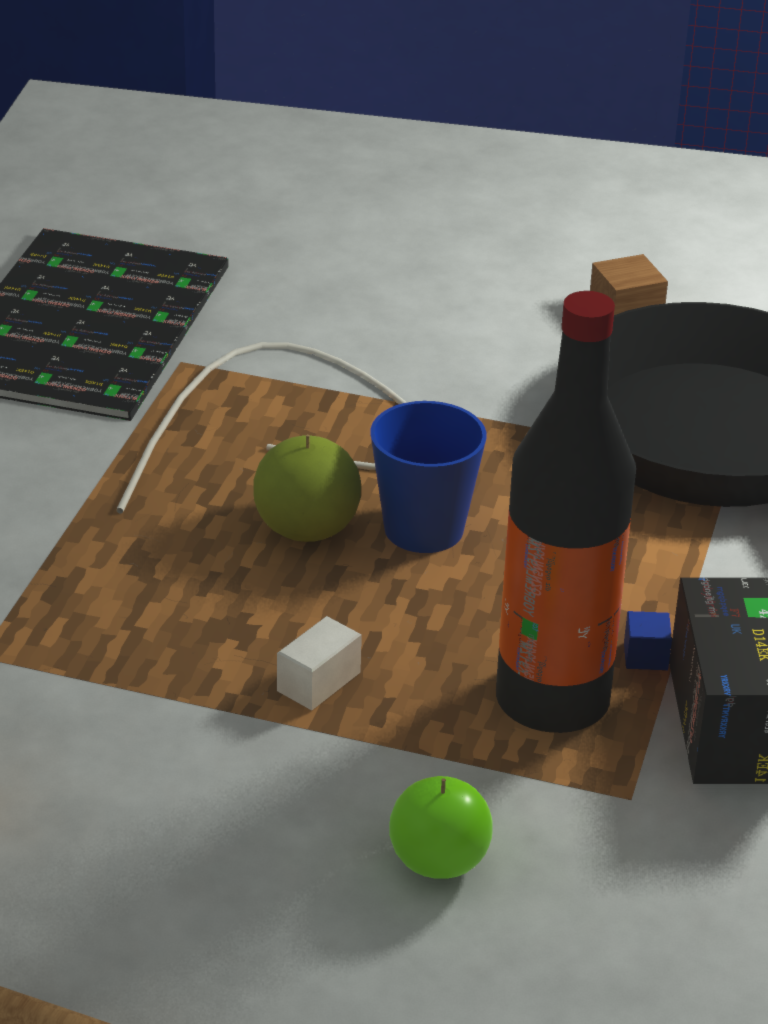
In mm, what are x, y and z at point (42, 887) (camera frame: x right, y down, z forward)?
(-203, 224, 1396)

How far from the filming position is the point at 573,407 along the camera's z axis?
1397 millimetres

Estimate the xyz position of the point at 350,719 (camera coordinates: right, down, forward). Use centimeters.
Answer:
(-2.2, 13.5, 152.5)

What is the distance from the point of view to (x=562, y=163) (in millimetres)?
2153

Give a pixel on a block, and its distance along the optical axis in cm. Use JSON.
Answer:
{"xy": [319, 663], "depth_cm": 151.5}

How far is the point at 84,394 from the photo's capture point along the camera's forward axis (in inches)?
71.14

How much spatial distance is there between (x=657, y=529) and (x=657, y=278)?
284mm

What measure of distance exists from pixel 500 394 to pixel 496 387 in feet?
0.03

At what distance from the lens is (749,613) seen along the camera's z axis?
1.51 meters

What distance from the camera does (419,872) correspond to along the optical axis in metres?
1.39

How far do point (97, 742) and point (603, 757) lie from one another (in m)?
0.32

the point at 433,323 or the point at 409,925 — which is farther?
the point at 433,323

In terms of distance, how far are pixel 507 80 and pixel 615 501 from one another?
9.808 ft

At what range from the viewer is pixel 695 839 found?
1444mm

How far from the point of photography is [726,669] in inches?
57.47

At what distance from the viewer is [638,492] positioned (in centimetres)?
173.8

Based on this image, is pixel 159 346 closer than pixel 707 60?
Yes

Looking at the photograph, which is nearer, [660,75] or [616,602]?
[616,602]
